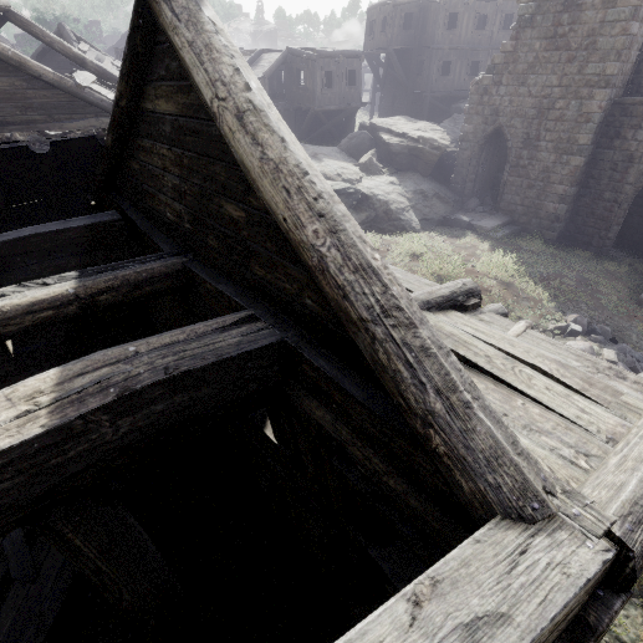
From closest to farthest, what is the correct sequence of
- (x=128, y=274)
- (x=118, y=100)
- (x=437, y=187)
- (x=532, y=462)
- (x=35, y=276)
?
(x=532, y=462) → (x=128, y=274) → (x=118, y=100) → (x=35, y=276) → (x=437, y=187)

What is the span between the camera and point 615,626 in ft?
22.7

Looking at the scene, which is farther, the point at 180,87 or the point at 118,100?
the point at 118,100

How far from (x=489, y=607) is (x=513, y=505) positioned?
50cm

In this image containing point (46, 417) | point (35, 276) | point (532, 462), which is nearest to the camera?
point (532, 462)

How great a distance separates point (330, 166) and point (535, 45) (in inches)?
388

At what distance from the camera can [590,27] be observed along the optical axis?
16.9 metres

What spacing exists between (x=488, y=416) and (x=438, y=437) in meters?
0.28

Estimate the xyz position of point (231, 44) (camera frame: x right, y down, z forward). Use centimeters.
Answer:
(-75, -230, 339)

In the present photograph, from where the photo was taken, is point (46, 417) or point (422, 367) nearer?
point (422, 367)

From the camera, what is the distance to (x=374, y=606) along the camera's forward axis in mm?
4407

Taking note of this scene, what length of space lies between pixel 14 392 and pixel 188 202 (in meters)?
2.67

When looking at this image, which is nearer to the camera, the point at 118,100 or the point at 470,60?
the point at 118,100

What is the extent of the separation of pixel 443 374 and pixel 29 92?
44.8 feet

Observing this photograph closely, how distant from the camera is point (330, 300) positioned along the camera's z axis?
98.2 inches

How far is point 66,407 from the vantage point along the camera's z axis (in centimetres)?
243

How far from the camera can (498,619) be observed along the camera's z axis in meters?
1.51

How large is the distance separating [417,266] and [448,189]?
9900 mm

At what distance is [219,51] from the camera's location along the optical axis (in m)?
3.22

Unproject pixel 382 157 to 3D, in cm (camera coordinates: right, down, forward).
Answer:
(360, -985, 2490)

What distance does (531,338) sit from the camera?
4.02m

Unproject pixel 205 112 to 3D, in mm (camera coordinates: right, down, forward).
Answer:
(-1028, -1833, 3548)

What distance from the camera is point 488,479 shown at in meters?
1.96
